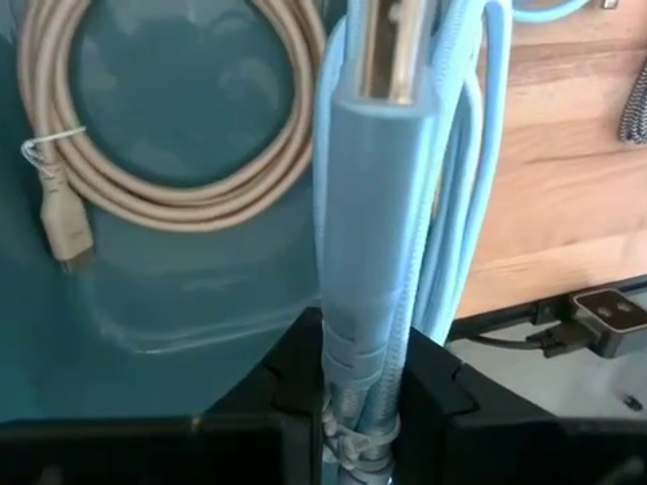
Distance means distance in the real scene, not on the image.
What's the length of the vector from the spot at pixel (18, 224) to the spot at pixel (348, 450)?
18.4 cm
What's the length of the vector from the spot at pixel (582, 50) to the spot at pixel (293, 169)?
19.5 cm
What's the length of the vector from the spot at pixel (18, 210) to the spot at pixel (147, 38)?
9.9 cm
